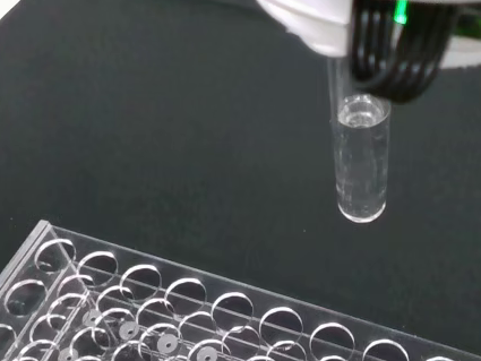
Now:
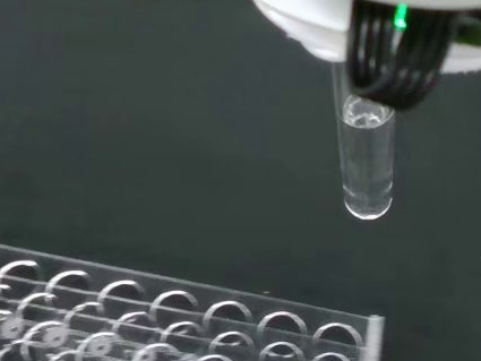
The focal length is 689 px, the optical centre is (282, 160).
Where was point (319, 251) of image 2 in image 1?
[478, 298]
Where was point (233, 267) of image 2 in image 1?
[387, 306]
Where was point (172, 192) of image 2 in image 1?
[327, 225]
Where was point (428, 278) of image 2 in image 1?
out of view
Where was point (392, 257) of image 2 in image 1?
out of view
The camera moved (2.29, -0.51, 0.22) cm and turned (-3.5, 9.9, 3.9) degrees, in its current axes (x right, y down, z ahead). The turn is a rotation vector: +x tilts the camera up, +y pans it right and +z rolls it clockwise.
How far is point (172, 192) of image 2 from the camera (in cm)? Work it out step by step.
Same point in image 1: (327, 225)
Lens distortion: small
With the camera's turn undone = (327, 225) rotated by (3.5, -9.9, -3.9) degrees = (211, 184)
Disparity in x = 211 − 172 = 39 px
Pixels from centre = 211 − 282 = -71 px
Depth = (focal length × move right − pixels from centre × move ahead) / disparity = (689 × 2.29 − (-71) × 0.22) / 39 = (1577.81 − (-15.62)) / 39 = 1593.43 / 39 = 40.9 cm
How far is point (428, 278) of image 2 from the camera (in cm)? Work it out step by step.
Same point in image 1: out of view, so can't triangulate
Estimated depth ≈ 39.0 cm
